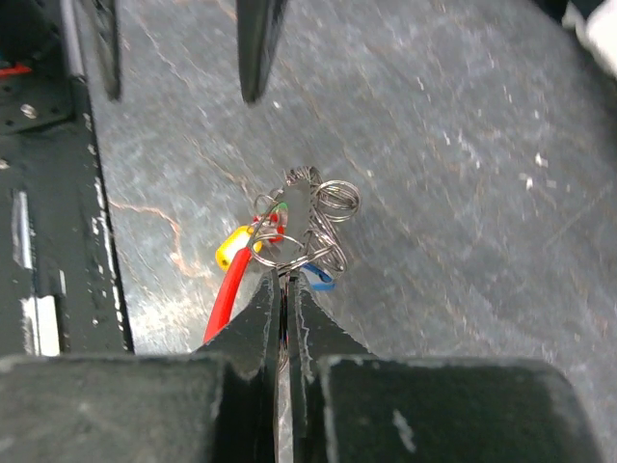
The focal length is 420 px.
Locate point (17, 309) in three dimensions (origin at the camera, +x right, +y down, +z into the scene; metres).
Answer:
(-0.216, 0.058, 0.297)

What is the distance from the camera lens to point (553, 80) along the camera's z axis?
38.2 cm

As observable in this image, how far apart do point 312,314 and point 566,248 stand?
29.4 centimetres

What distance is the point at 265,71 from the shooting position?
5.82 inches

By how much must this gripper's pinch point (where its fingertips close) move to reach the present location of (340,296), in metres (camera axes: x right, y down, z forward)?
(0.032, 0.030, 0.157)

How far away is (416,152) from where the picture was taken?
13.90 inches

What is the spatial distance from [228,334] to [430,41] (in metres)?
0.394

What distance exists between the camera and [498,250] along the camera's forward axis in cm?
32.1

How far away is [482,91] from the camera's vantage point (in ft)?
1.238

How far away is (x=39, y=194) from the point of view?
1.094 feet

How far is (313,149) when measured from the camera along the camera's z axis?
0.354m

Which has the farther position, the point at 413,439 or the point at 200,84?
the point at 200,84

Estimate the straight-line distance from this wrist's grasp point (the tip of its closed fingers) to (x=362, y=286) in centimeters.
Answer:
16.8

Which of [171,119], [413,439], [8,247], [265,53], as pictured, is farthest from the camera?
[171,119]

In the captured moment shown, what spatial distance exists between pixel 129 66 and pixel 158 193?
0.145m

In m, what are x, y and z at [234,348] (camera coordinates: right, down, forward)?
(-0.014, 0.023, 0.080)

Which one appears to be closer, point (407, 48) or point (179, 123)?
point (179, 123)

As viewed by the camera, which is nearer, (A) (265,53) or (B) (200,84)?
(A) (265,53)

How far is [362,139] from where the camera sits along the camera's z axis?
358 mm

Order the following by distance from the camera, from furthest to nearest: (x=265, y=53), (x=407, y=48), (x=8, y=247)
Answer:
(x=407, y=48)
(x=8, y=247)
(x=265, y=53)

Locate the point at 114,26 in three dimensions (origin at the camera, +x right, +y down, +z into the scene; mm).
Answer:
(-58, -61, 121)

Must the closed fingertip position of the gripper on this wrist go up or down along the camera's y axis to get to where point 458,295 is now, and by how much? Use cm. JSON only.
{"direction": "down", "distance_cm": 2.9}

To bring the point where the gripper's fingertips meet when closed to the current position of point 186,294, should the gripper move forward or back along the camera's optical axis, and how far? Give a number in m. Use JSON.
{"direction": "forward", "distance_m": 0.157}

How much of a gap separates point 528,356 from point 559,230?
103 millimetres

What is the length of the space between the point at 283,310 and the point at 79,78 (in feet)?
1.247

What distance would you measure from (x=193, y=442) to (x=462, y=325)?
0.980 ft

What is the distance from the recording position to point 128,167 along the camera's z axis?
0.347 m
